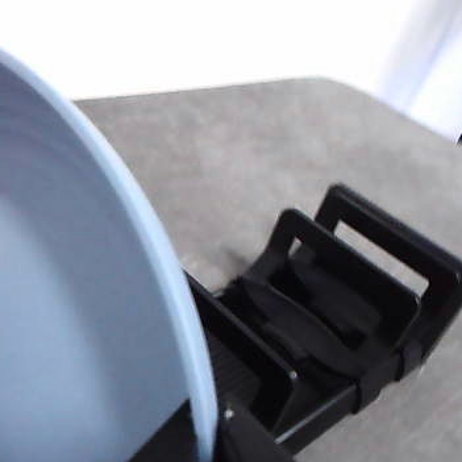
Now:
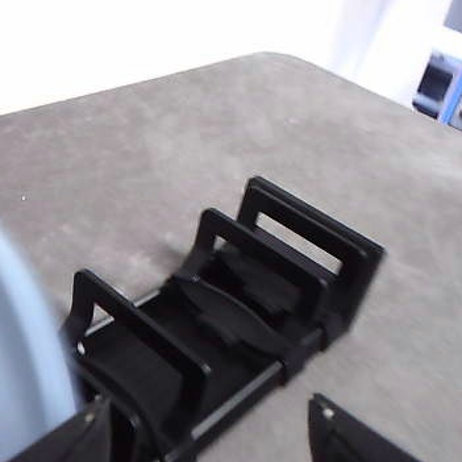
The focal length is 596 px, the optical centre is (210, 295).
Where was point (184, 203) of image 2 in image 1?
[235, 211]
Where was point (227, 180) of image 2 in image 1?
[280, 194]
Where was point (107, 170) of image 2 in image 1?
[155, 169]
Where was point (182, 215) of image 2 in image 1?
[232, 223]
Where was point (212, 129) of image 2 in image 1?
[265, 143]
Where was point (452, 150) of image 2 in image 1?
out of view
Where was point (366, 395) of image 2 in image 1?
[437, 442]
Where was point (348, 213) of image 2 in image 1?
hidden
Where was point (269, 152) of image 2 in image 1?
[324, 172]
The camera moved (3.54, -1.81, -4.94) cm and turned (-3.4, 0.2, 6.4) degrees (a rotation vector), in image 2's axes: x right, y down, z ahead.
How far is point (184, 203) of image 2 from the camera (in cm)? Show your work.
In image 1: (235, 211)
Lens distortion: small
With the camera's turn undone = (235, 211) rotated by (3.4, -0.2, -6.4) degrees = (222, 172)
Shift in x = 222 − 184 = 38 px
Pixels from centre = 222 − 210 = 12 px
Depth = (focal length × move right − pixels from centre × move ahead) ÷ shift = (596 × 3.54 − 12 × (-4.94)) ÷ 38 = (2109.84 − (-59.28)) ÷ 38 = 2169.12 ÷ 38 = 57.1 cm
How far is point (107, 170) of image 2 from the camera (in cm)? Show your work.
In image 1: (155, 169)
Lens distortion: small
With the camera's turn undone = (155, 169) rotated by (3.4, -0.2, -6.4) degrees = (136, 139)
Shift in y = 139 − 170 = -31 px
Pixels from centre = 139 − 295 = -156 px
Depth = (focal length × move down − pixels from centre × move ahead) ÷ shift = (596 × (-1.81) − (-156) × (-4.94)) ÷ (-31) = (-1078.76 − 770.64) ÷ (-31) = -1849.4 ÷ (-31) = 59.7 cm
